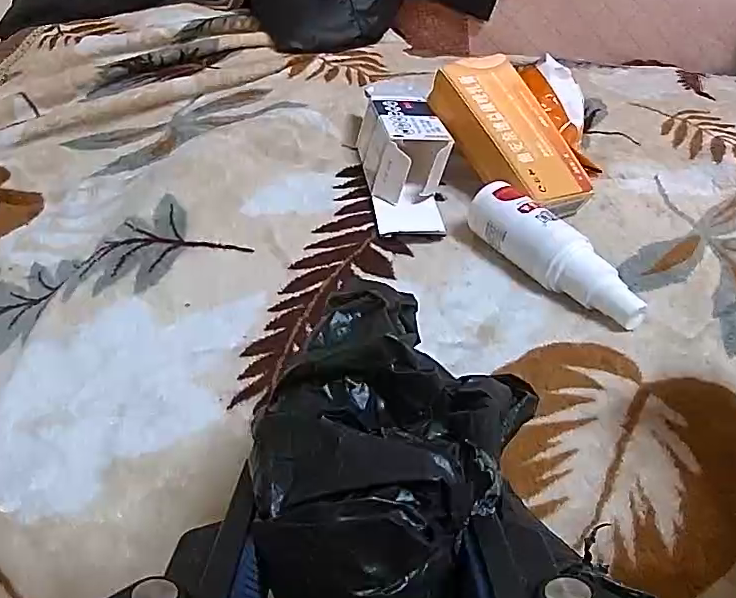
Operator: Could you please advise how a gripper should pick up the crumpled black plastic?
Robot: Pinch a raised fold firmly and lift slowly so the thin plastic doesn't slip or tear.
Operator: how far apart the bed near [64, 351] and the spot near [386, 511]
Measure in mm. Spell it out.
Robot: one hundred eighty-one millimetres
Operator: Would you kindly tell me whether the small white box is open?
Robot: Yes, it is open.
Operator: For my depth test, please say which of the spot near [386, 511] and the bed near [64, 351] is the farther object.
Robot: the bed
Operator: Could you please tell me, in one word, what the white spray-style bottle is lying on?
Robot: Blanket
